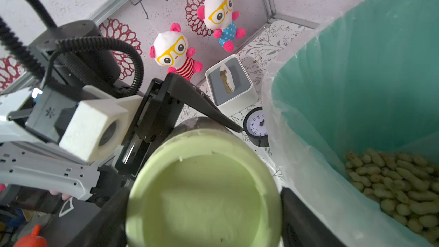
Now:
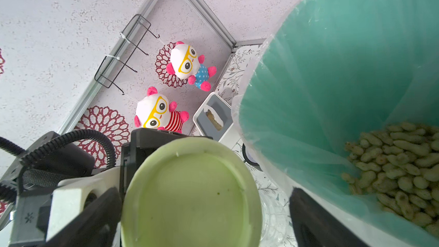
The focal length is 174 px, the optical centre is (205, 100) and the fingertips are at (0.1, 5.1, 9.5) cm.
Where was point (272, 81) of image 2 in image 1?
[317, 62]
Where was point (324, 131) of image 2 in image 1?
[335, 132]
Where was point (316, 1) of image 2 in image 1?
out of view
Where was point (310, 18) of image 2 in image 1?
[391, 10]
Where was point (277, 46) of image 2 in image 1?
[341, 27]
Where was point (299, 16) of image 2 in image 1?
[381, 3]
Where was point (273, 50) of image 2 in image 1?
[334, 29]
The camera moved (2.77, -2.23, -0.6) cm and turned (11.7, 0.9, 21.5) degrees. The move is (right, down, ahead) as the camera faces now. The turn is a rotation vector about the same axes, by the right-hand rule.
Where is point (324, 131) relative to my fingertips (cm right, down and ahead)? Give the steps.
In image 1: (335, 132)
Lens distortion: small
With the camera's turn undone = (335, 132) rotated by (-11.7, -0.9, -21.5) degrees = (344, 117)
Disparity in x = 344 - 324 = 20 px
Pixels from centre = 344 - 205 = 139 px
Depth = (focal length * move right - pixels from centre * move ahead) / disparity = (174 * 2.77 - 139 * (-0.6)) / 20 = (481.98 - (-83.4)) / 20 = 565.38 / 20 = 28.3 cm
Right of the camera ≈ 19.4 cm
Down from the camera ≈ 4.7 cm
Offset = (right, down, depth) - fingertips = (19.4, 4.7, 28.3) - (0.1, 5.1, 9.5) = (19.3, -0.4, 18.8) cm
Between the fingers? no
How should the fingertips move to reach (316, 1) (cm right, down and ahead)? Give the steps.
In image 1: out of view, so can't triangulate
Depth by eye ≈ 21.3 cm
Right of the camera ≈ 13.6 cm
Down from the camera ≈ -11.3 cm
Offset = (right, down, depth) - fingertips = (13.6, -11.3, 21.3) - (0.1, 5.1, 9.5) = (13.5, -16.4, 11.8) cm
Between the fingers? no
